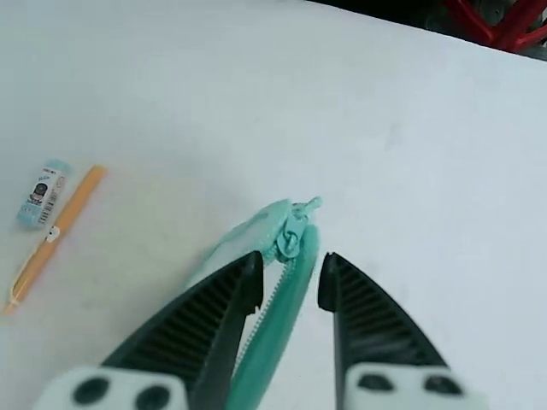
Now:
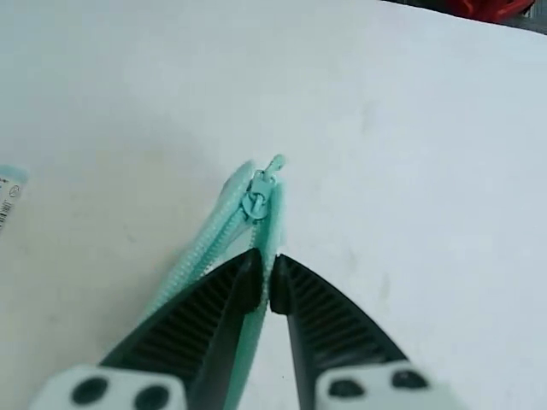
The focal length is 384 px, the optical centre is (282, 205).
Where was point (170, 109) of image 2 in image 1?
[206, 119]
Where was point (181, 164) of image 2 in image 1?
[212, 169]
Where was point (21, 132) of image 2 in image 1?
[69, 131]
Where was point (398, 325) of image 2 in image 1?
hidden
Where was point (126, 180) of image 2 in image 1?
[161, 181]
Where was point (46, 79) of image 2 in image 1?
[95, 84]
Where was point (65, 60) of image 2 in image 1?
[114, 69]
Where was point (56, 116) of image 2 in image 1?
[103, 119]
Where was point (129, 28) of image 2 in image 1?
[173, 44]
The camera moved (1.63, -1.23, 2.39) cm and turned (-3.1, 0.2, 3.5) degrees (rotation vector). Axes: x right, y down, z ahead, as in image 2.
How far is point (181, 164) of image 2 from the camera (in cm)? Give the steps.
Match in image 1: (212, 169)
Lens distortion: small
Corrected for the turn = (212, 169) rotated by (3.1, -0.2, -3.5) degrees = (207, 152)
Disparity in x = 207 − 181 = 26 px
Pixels from centre = 207 − 282 = -75 px
Depth = (focal length × move right − pixels from centre × move ahead) / disparity = (384 × 1.63 − (-75) × 2.39) / 26 = (625.92 − (-179.25)) / 26 = 805.17 / 26 = 31.0 cm
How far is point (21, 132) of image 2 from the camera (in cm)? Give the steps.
Match in image 1: (69, 131)
Lens distortion: small
Corrected for the turn = (69, 131) rotated by (3.1, -0.2, -3.5) degrees = (60, 122)
Disparity in x = 60 − 21 = 39 px
Pixels from centre = 60 − 282 = -222 px
Depth = (focal length × move right − pixels from centre × move ahead) / disparity = (384 × 1.63 − (-222) × 2.39) / 39 = (625.92 − (-530.58)) / 39 = 1156.5 / 39 = 29.7 cm
